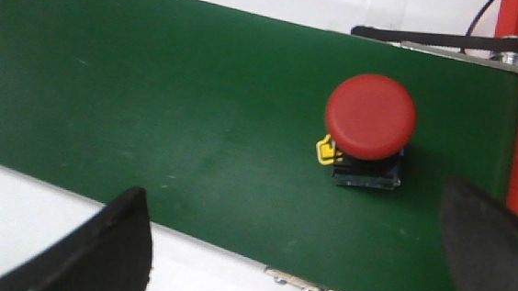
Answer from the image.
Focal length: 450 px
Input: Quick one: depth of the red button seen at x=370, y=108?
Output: 197 mm
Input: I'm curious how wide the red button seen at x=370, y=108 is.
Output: 38 mm
